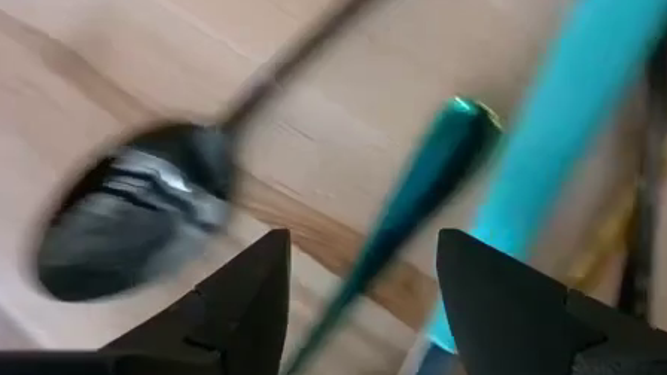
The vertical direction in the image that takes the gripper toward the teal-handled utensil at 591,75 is up.
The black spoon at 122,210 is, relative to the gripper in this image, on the left.
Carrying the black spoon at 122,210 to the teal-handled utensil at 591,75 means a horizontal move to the right in the frame.
